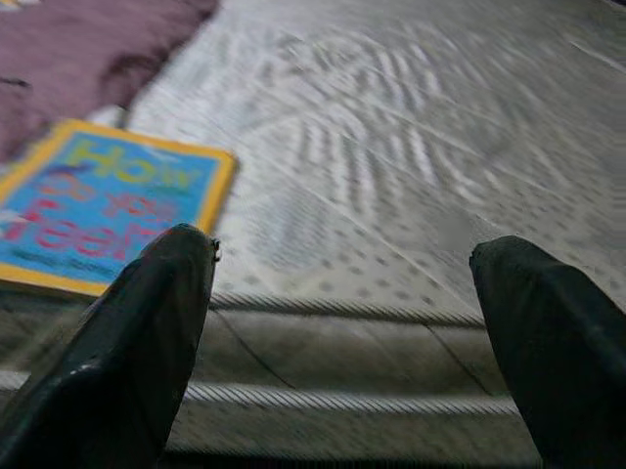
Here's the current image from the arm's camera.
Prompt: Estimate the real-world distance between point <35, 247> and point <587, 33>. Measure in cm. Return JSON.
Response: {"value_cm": 112.3}

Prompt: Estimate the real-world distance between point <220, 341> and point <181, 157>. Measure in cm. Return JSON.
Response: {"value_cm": 18.1}

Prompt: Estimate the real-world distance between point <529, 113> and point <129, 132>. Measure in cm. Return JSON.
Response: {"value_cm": 49.9}

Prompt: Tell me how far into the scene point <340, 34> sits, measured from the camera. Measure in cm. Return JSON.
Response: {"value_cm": 69.3}

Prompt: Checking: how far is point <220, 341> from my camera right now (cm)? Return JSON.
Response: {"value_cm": 26.3}

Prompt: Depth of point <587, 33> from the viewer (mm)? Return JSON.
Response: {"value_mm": 896}

